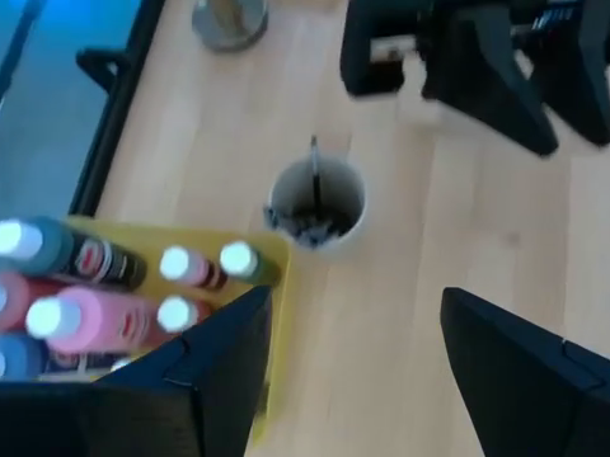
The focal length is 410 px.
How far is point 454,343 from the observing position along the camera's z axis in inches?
3.78

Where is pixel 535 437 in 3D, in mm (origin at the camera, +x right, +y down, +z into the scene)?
(38, 35, 66)

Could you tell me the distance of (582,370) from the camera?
62mm

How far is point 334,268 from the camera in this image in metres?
0.435

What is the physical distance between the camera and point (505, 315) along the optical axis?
85 millimetres

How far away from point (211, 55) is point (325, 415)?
0.454 m

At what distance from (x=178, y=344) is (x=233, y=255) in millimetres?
279

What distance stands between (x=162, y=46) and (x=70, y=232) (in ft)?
1.044

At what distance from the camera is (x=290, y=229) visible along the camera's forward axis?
341mm

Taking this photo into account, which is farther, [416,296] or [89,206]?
[89,206]

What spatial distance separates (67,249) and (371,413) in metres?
0.310

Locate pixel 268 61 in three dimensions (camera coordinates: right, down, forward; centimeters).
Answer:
(-4.5, -21.1, 52.2)

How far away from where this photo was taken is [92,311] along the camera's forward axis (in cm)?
31.5

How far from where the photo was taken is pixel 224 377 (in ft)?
0.228

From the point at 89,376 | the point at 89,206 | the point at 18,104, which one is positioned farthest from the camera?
the point at 18,104

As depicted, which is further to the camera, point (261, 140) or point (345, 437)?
point (261, 140)

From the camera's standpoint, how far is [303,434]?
39.5 centimetres
